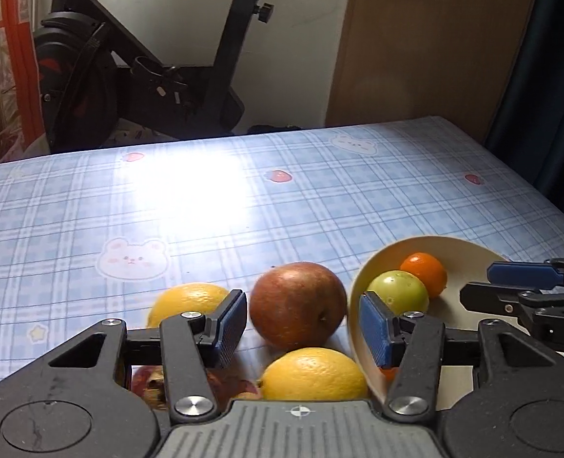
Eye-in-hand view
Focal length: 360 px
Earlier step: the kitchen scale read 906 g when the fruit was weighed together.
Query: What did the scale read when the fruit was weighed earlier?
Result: 906 g
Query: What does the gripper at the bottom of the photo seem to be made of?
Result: Its fingers look like dark plastic, held together with metal screws.
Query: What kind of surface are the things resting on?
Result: A table with a light blue checked cover
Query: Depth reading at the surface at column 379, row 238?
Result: It's 0.354 metres away.
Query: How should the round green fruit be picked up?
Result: Grip it gently around its sides and lift it straight up, so it doesn't bruise or knock its neighbours.
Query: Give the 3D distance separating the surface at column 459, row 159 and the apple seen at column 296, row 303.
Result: Best guess: 0.406 metres.
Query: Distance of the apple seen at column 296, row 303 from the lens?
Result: Approximately 0.221 metres.
